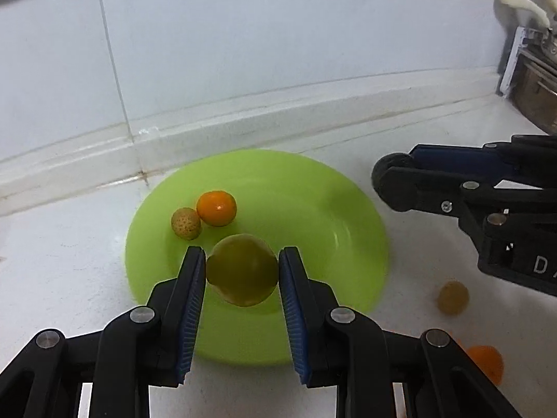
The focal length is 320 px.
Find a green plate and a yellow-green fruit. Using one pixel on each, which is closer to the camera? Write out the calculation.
Green plate: at (292, 200), depth ~ 30.2 cm
Yellow-green fruit: at (240, 268), depth ~ 11.0 cm
Compare the depths: 11.0 < 30.2
Closer: yellow-green fruit
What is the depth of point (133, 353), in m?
0.06
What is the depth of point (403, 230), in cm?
27.5
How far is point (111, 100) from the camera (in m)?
0.29
